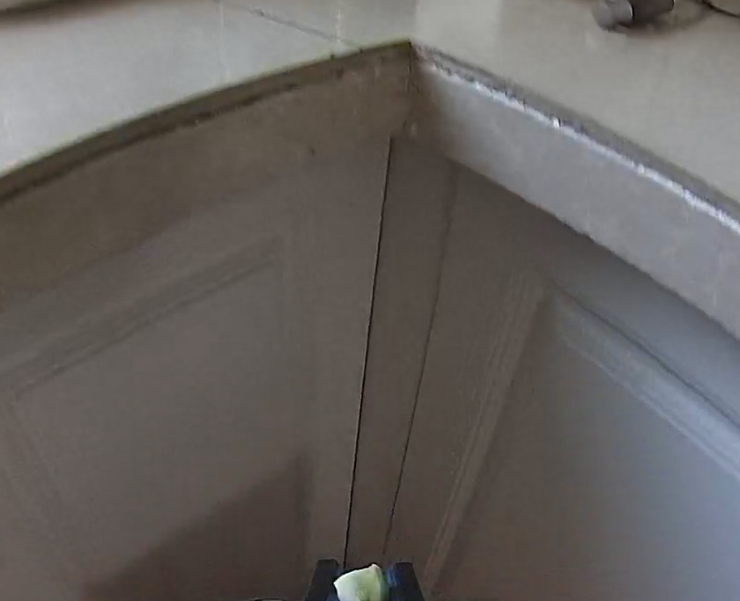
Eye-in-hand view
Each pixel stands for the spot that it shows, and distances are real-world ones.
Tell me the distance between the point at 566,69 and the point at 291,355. 29.2 cm.
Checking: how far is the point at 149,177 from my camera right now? 24.9 cm.
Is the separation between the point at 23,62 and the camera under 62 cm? Yes.
